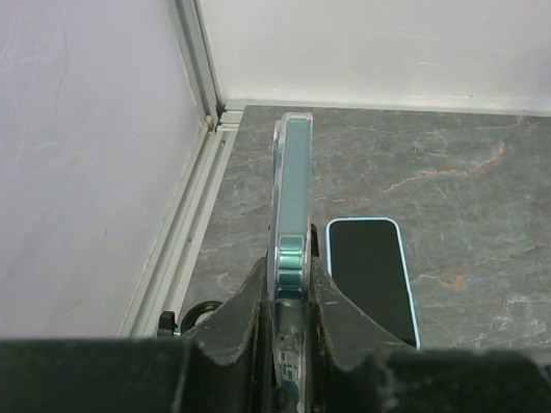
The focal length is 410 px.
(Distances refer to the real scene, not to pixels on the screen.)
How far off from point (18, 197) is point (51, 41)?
12.2 centimetres

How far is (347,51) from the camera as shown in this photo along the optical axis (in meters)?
0.54

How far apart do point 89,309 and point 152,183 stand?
0.17 metres

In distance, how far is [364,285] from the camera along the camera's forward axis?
14.83 inches

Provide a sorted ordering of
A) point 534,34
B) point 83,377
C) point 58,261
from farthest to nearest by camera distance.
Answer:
point 534,34 > point 58,261 > point 83,377

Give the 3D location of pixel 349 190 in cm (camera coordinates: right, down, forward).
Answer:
(8.6, -1.8, 47.0)

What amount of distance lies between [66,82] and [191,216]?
0.20 meters

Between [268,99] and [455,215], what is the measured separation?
0.32 metres

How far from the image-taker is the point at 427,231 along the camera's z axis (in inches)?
16.63

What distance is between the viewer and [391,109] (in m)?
0.56

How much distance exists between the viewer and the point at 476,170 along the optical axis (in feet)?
1.55

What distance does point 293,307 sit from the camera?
0.11 m

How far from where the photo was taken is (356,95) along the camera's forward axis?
23.05 inches

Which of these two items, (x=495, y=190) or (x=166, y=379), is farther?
(x=495, y=190)

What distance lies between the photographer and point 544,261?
386mm

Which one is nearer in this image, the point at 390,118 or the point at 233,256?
the point at 233,256

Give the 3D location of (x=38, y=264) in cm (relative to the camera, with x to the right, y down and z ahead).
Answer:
(-18.1, 4.5, 31.8)

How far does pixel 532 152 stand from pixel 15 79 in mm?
531

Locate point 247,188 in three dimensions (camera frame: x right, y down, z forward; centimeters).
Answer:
(-3.2, -2.1, 48.6)

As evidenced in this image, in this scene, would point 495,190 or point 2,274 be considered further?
point 495,190

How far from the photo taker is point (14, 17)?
0.28 meters

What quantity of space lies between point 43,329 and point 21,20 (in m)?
0.23

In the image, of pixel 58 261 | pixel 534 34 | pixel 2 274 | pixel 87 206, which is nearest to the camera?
pixel 2 274
